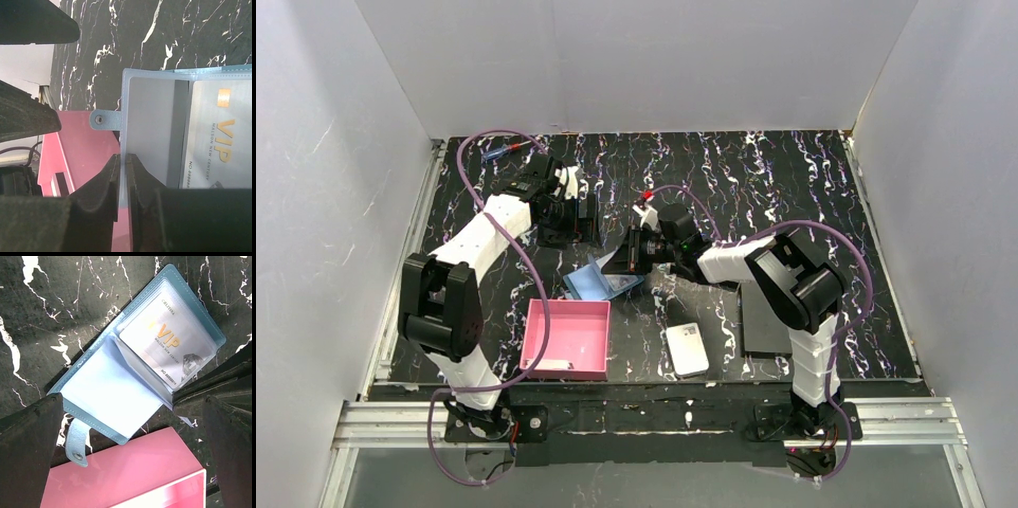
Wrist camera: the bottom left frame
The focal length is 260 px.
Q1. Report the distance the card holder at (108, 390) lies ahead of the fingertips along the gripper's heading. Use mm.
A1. Around 58 millimetres forward.

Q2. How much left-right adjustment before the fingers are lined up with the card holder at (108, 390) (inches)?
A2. Maybe 0.9 inches left.

